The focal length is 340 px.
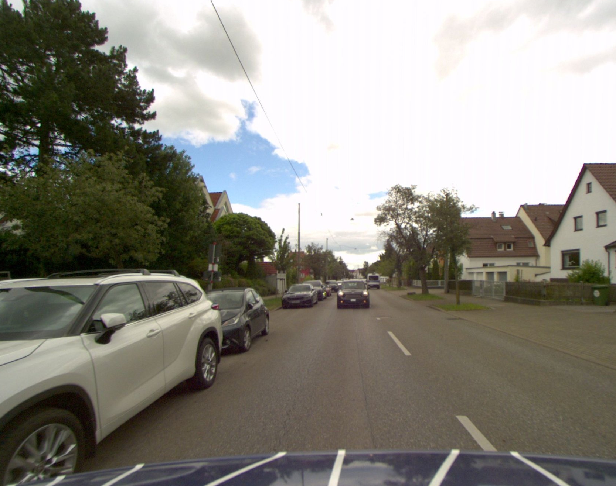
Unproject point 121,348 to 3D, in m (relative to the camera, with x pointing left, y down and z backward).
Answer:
(1.81, 1.05, -3.40)

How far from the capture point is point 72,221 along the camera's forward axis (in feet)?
27.4

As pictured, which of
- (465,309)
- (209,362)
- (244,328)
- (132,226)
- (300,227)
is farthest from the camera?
(300,227)

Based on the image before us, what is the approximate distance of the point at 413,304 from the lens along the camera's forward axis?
840 inches

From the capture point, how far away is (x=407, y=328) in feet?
35.6

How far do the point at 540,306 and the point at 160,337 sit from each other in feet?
53.4

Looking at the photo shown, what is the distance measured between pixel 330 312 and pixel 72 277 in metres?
13.4

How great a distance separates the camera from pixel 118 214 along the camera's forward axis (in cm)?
905

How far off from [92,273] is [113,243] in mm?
11858

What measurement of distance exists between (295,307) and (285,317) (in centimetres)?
352

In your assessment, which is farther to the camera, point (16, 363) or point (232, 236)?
point (232, 236)

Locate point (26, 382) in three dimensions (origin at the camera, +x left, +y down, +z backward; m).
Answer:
(1.91, 0.96, -2.41)

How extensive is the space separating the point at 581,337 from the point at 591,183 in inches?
876

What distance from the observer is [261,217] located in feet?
125

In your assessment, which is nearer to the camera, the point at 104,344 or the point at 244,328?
the point at 104,344

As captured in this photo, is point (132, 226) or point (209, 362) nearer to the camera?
point (209, 362)

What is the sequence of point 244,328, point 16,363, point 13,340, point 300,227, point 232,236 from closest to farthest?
1. point 16,363
2. point 13,340
3. point 244,328
4. point 232,236
5. point 300,227

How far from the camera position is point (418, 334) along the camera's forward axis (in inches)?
379

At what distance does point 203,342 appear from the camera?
16.5 feet

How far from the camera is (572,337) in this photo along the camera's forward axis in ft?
26.3

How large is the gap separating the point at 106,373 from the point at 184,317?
1.73 meters

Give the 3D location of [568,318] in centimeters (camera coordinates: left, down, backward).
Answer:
(-949, 271, -1107)

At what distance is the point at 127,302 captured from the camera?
12.5 feet
